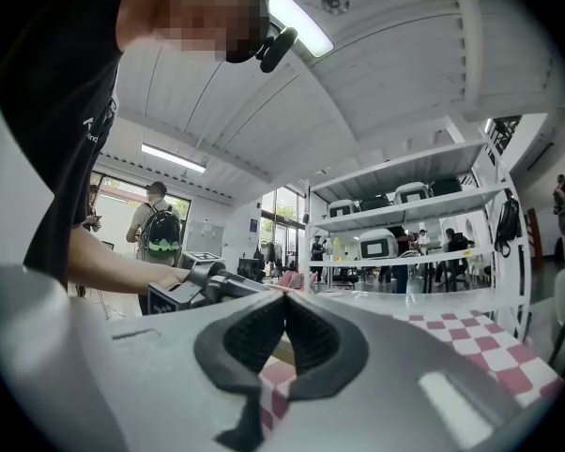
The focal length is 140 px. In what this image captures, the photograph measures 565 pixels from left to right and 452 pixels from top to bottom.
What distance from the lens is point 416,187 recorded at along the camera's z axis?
1.070 m

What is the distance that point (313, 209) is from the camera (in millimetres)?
6356

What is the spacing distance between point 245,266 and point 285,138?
3961 millimetres

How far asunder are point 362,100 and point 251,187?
11.175 ft

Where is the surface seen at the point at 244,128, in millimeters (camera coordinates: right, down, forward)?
(-680, -1705, 2155)

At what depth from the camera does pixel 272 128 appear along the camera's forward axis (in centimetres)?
215.1

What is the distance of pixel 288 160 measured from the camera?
2.953 metres

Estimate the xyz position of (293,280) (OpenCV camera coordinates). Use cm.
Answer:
(19.4, 100.9, 250.7)

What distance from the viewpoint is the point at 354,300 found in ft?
4.387

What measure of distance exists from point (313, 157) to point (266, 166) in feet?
3.798

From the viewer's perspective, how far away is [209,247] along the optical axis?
12.391ft

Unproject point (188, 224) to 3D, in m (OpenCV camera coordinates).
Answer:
(-2.888, -0.026, 3.907)

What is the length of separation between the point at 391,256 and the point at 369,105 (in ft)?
7.127

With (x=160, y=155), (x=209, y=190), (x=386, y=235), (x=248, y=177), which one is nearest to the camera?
(x=386, y=235)

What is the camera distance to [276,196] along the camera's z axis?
6.067m

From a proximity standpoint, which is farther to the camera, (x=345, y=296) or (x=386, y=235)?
(x=345, y=296)

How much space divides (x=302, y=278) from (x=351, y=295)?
3.405 feet

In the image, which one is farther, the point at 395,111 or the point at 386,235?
the point at 395,111

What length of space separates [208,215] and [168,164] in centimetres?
194.9

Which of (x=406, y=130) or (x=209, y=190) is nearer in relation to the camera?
(x=406, y=130)

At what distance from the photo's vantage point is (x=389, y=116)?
1.602m

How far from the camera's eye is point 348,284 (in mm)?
2197

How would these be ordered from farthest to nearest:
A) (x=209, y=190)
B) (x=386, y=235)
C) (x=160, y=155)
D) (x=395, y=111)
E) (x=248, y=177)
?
(x=209, y=190)
(x=248, y=177)
(x=160, y=155)
(x=395, y=111)
(x=386, y=235)
